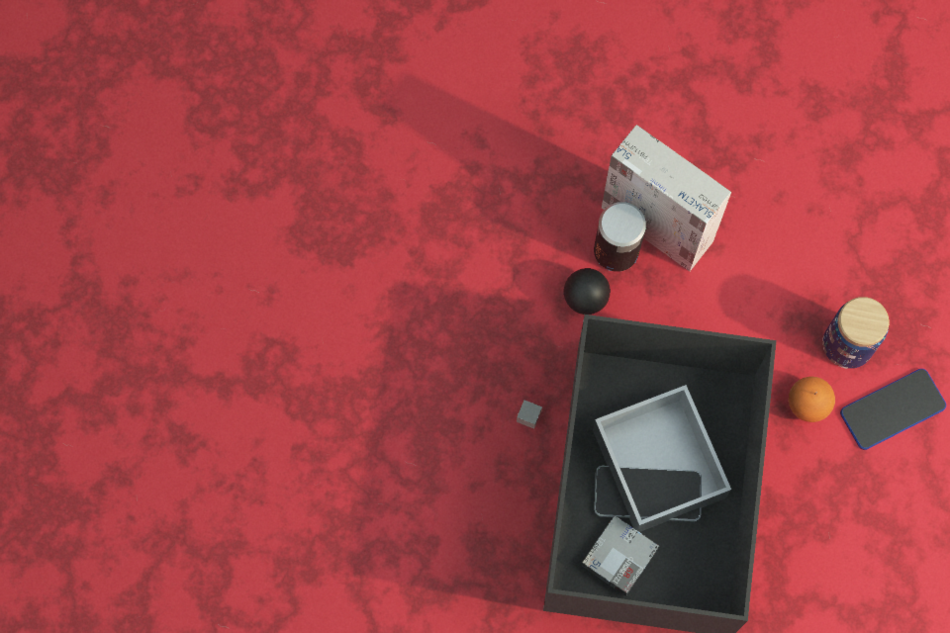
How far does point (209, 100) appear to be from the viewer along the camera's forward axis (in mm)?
2903

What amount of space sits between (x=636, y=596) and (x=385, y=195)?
68.8 cm

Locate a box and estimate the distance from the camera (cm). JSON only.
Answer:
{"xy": [666, 196], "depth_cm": 264.0}

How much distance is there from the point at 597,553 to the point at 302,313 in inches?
21.54

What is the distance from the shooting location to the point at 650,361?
2786mm

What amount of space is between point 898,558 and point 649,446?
37.6 cm

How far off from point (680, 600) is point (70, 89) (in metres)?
1.169

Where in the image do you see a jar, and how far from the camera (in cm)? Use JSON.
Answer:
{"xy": [856, 332], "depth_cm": 267.3}

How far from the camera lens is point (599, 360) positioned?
2786 millimetres

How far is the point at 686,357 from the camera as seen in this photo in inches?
107.93

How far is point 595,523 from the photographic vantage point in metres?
2.719

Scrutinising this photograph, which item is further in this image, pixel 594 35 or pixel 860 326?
pixel 594 35

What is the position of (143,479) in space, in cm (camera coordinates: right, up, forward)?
(-46.5, -22.9, 273.9)

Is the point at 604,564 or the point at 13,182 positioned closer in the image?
the point at 604,564

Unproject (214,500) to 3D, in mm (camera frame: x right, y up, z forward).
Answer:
(-365, -258, 2730)

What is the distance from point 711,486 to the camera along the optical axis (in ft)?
8.961

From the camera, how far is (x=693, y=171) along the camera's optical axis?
104.18 inches

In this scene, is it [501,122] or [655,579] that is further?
[501,122]

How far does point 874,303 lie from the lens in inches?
105.73
